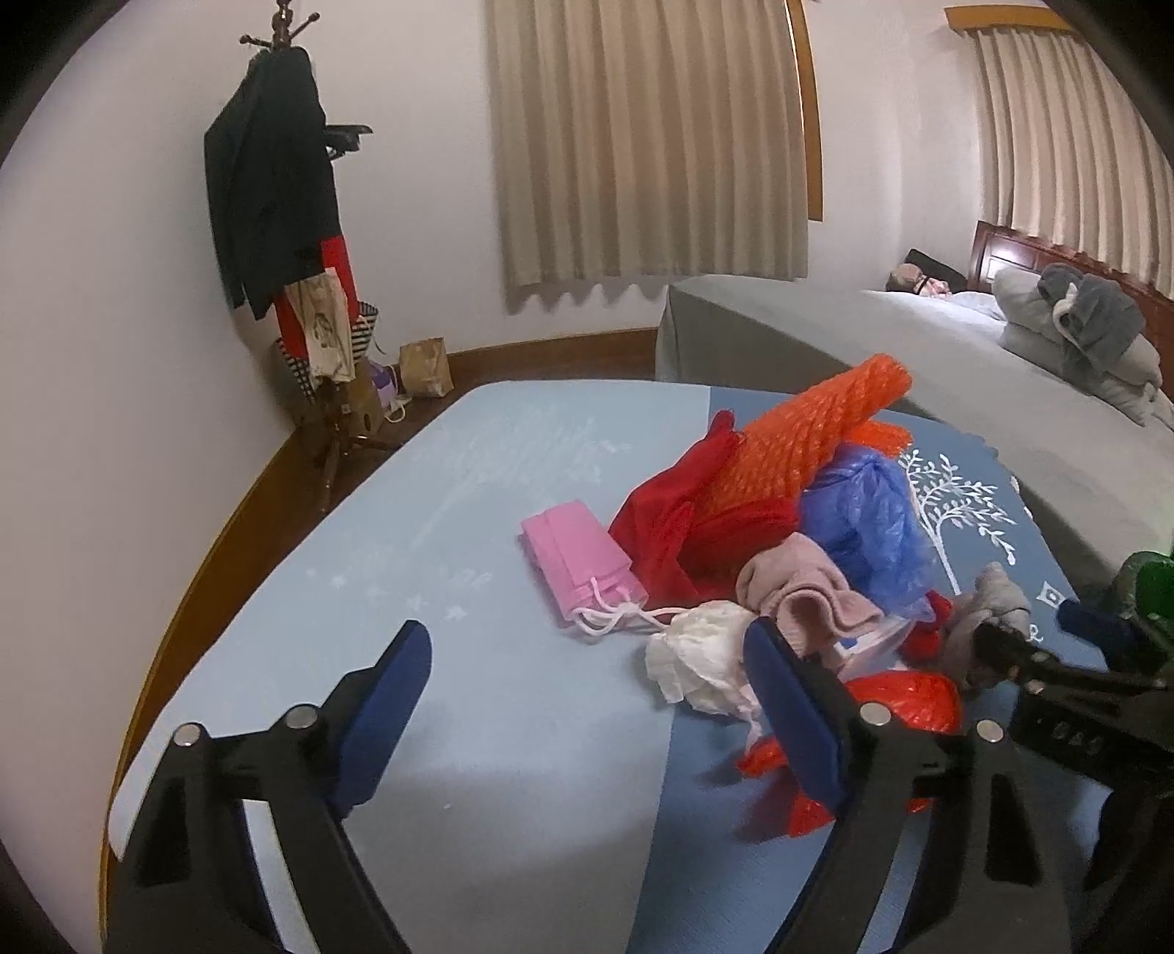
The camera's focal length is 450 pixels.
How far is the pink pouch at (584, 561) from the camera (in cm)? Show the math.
True span ≈ 4.1 cm
Edge pixels: (547, 581), (618, 544)
Span in pixels = √((618 - 547)² + (581 - 544)²) = 80 px
Distance = focal length · true span / span in pixels = 450 · 4.1 / 80 = 23.1 cm
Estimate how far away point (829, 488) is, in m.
0.174
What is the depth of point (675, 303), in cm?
151.8
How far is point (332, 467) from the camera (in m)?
1.253
